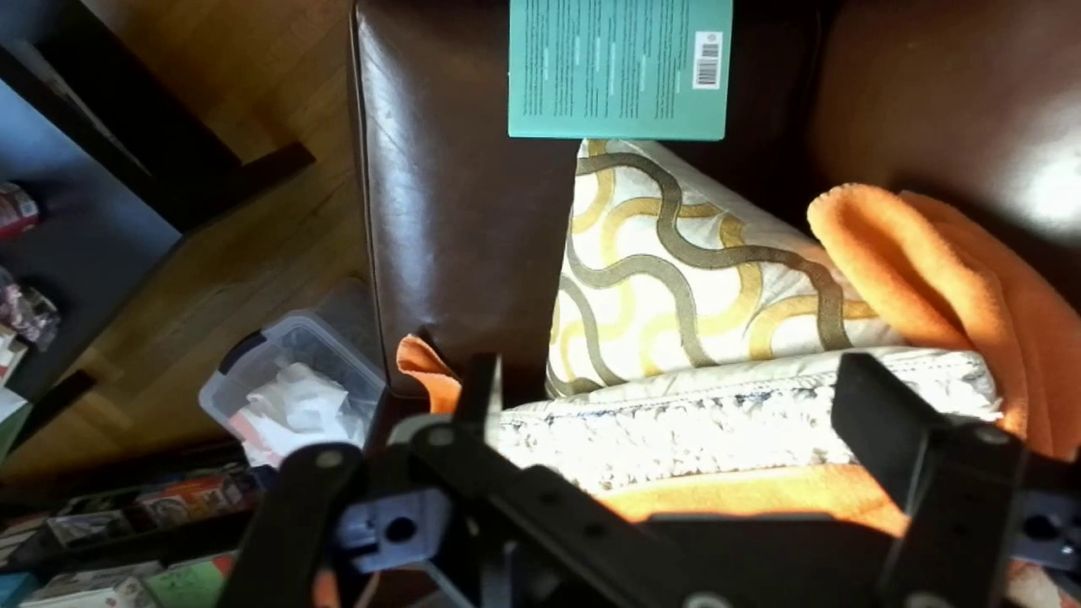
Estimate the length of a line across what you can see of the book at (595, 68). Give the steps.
Physical span: about 23.4 cm
Edge pixels: (509, 67), (729, 70)
Span in the image = sqrt((729 - 509)^2 + (70 - 67)^2) = 220 px
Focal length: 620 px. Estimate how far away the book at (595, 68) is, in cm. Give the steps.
Depth = focal length * physical span / span in the image = 620 * 23.4 / 220 = 65.9 cm
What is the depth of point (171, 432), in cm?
159.0
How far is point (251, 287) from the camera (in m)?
1.402
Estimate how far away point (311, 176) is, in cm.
127.7
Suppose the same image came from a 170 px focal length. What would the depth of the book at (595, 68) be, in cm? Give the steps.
Depth = focal length * physical span / span in the image = 170 * 23.4 / 220 = 18.1 cm
